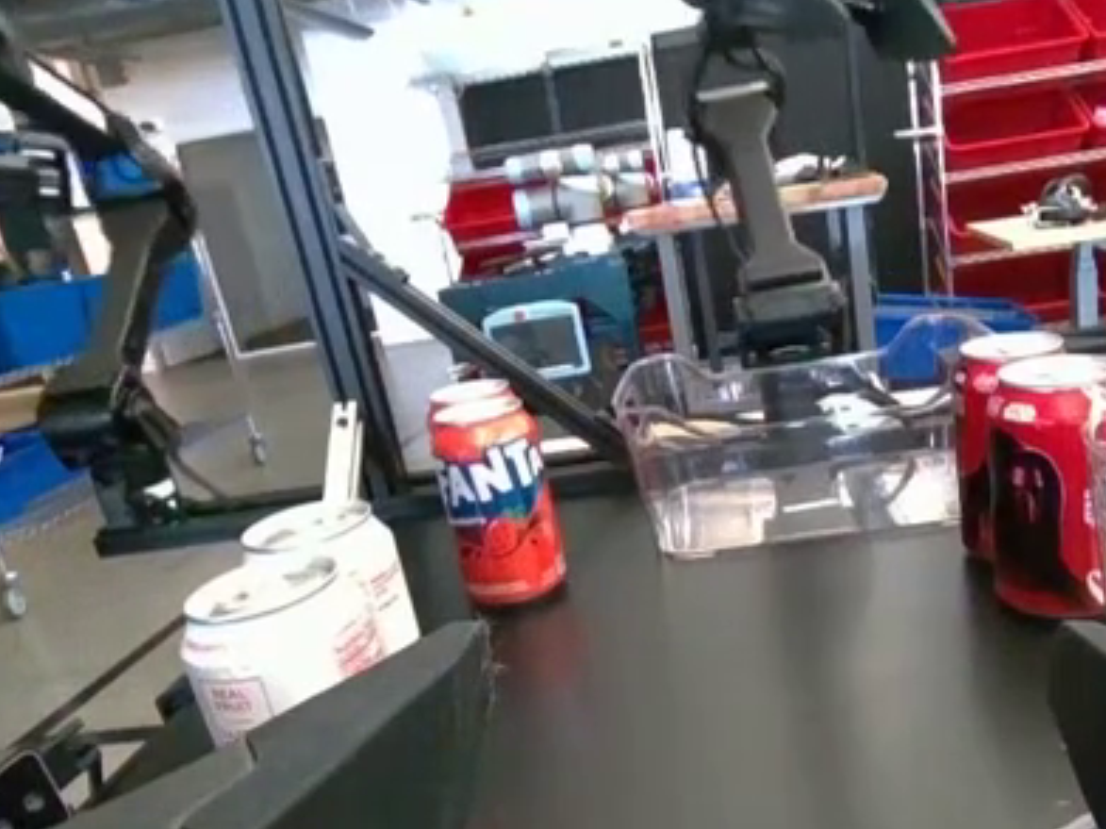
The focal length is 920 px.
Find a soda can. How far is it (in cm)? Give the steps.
Pixel: (318, 530)
Endpoints: (277, 514), (412, 603)
Size in the image = sqrt((412 - 277)^2 + (603 - 514)^2) = 162 px
True size: about 7.3 cm
Depth = focal length * true size / size in the image = 920 * 7.3 / 162 = 41.5 cm
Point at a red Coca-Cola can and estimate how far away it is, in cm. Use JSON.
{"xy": [988, 352], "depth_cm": 50.2}
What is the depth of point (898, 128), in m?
3.355
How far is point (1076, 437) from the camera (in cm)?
43.5
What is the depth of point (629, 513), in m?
0.707
